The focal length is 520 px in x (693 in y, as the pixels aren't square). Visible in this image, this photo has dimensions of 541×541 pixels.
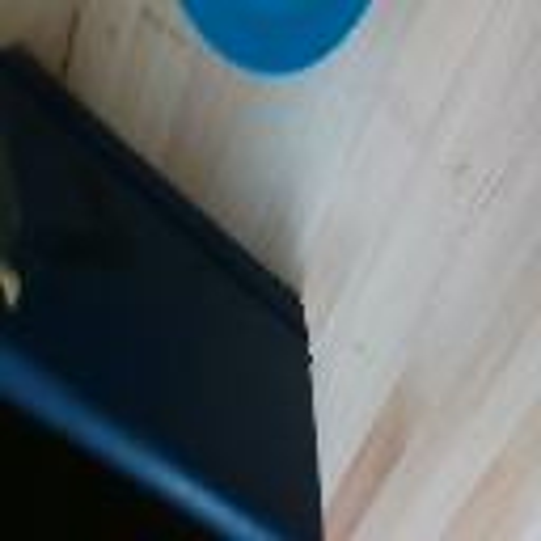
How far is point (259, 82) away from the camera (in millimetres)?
315

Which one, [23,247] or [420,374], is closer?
[23,247]

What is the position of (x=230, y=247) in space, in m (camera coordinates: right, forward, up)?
(-0.026, 0.329, 0.010)

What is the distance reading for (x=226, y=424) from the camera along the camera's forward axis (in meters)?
0.228

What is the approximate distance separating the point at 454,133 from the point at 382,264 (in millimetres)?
77

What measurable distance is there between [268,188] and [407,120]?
91mm

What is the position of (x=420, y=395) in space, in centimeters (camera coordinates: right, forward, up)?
(11.0, 38.8, -7.0)

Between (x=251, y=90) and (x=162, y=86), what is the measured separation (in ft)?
0.175

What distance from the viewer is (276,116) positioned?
321mm

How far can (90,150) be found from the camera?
284mm

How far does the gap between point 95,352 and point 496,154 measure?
0.255 meters

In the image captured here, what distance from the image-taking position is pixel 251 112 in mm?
320

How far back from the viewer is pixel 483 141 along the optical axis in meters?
0.324

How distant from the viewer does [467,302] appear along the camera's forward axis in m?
0.361

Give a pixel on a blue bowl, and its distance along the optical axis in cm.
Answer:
[276, 27], 30.8 cm

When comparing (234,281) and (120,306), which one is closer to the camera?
(120,306)

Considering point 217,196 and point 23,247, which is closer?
point 23,247

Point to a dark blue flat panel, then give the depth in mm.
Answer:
(150, 319), 233 mm

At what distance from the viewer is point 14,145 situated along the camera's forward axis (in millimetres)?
240
